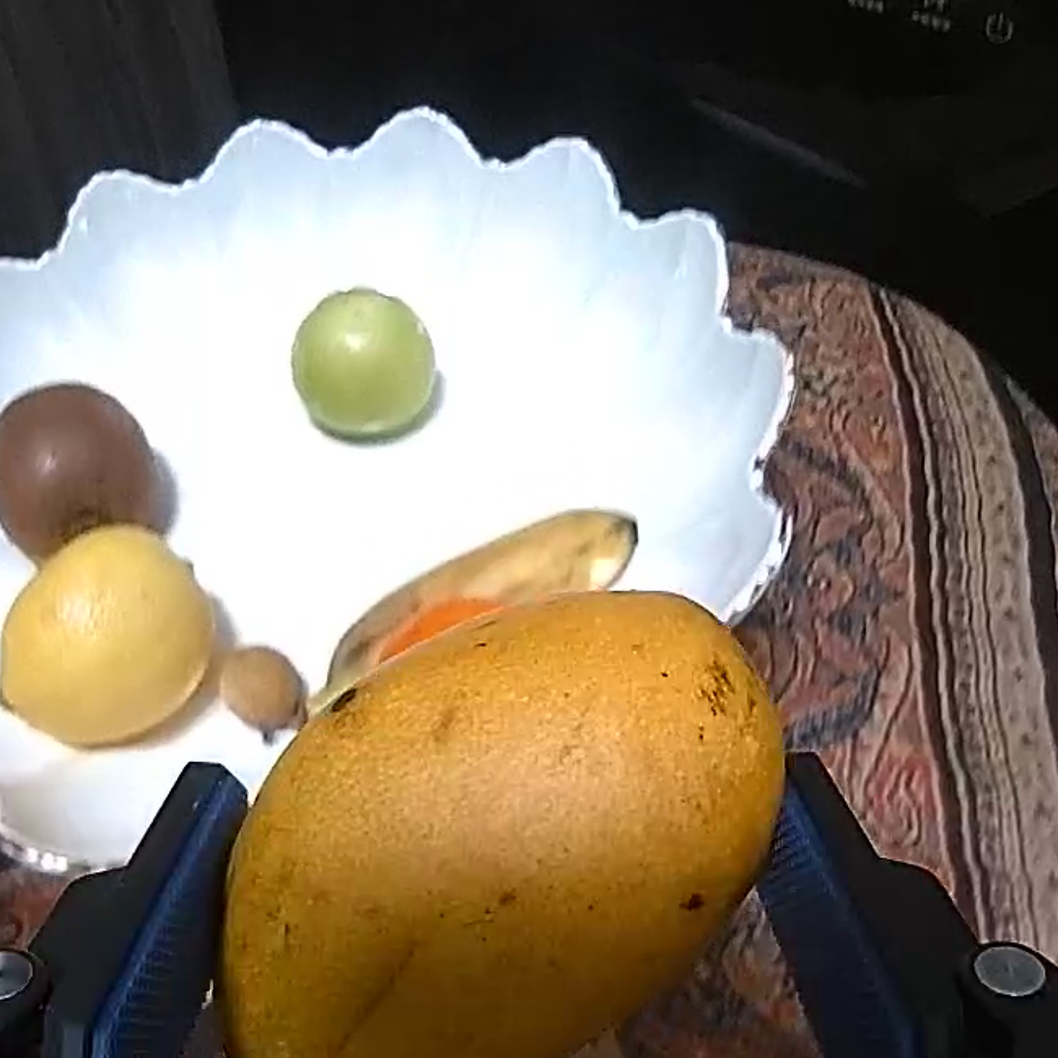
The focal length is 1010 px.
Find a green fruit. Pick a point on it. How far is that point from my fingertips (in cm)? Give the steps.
Where the fingertips would meet: pixel (505, 787), depth ≈ 12.9 cm
Green fruit: pixel (362, 347), depth ≈ 31.3 cm
Ahead = object depth − fingertip depth = 31.3 − 12.9 = 18.4 cm
Right of the fingertips ≈ -4.3 cm
Down from the fingertips ≈ -8.8 cm
Distance = √(ahead² + right² + down²) = √(18.4² + (-4.3)² + (-8.8)²) = 20.8 cm
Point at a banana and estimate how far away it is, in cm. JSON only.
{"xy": [578, 552], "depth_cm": 27.2}
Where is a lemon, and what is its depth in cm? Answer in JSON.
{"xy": [108, 633], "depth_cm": 24.0}
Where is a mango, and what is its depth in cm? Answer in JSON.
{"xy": [524, 824], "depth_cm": 9.3}
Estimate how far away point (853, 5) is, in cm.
35.4
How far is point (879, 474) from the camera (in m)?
0.321
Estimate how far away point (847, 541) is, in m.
0.305
